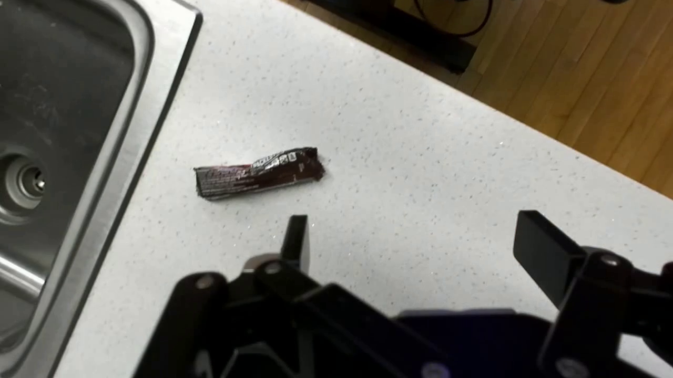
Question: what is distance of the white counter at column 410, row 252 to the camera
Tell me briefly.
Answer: It's about 384 millimetres away.

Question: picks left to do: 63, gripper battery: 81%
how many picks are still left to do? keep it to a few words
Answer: 63 picks left

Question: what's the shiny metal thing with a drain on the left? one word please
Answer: sink

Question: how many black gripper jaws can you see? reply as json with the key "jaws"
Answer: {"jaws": 2}

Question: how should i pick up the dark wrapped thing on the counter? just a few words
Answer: pinch gently across its middle

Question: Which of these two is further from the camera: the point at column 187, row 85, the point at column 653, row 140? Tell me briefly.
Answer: The farther one is the point at column 653, row 140.

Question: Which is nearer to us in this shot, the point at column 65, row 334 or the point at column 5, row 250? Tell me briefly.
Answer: Closer: the point at column 65, row 334

